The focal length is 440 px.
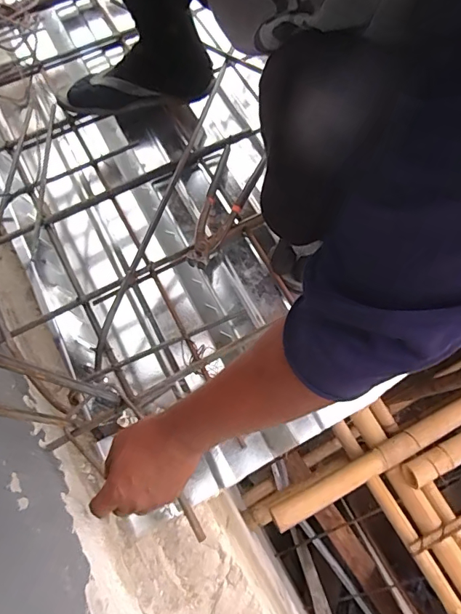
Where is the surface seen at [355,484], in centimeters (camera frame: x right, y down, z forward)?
(41.2, 58.3, 147.3)

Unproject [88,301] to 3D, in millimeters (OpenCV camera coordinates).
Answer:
(-196, -8, 612)

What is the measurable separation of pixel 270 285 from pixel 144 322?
7.92 inches

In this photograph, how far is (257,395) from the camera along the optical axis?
1.144 feet

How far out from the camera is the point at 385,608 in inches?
94.23

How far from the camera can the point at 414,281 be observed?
23.0 centimetres

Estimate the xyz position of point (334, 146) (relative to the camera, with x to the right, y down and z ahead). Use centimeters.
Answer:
(6.7, -10.4, 27.9)

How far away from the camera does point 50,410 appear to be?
609 millimetres

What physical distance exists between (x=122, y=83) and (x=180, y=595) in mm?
738

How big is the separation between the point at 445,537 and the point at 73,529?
1.396m

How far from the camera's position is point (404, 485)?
1563 mm

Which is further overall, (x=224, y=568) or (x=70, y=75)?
(x=70, y=75)

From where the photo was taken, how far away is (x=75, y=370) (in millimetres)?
612

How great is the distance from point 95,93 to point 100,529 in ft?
2.073

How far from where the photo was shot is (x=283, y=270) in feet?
2.033

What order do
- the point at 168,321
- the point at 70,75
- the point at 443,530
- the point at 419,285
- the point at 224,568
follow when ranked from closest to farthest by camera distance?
the point at 419,285 → the point at 224,568 → the point at 168,321 → the point at 70,75 → the point at 443,530

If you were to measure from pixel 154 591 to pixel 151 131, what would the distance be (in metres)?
0.669

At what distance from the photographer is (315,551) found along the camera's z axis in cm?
259.9

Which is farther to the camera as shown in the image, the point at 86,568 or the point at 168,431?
the point at 86,568

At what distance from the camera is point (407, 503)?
1.547m

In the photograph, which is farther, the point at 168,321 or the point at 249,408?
the point at 168,321

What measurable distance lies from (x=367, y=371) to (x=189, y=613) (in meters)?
0.461

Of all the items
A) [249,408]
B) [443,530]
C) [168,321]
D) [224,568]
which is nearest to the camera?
[249,408]
